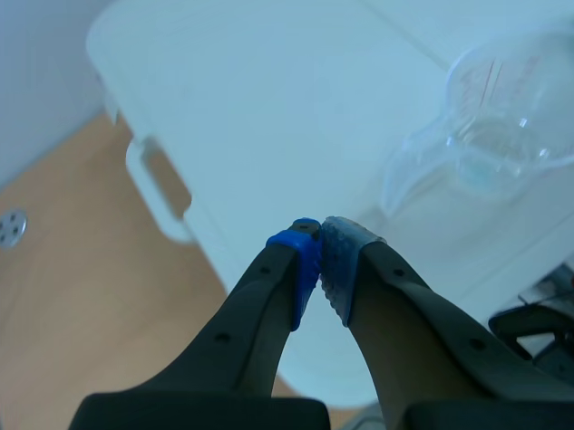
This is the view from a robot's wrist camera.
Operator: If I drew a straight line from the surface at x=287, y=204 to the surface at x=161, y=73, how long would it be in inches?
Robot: 8.9 inches
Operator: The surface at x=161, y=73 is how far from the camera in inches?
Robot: 16.0 inches
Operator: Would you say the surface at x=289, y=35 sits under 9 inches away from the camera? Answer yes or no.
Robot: No
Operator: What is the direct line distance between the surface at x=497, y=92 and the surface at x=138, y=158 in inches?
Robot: 13.7 inches
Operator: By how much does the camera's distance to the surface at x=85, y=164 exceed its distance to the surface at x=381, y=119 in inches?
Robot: 14.2 inches
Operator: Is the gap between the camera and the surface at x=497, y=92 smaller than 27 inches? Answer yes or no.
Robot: Yes
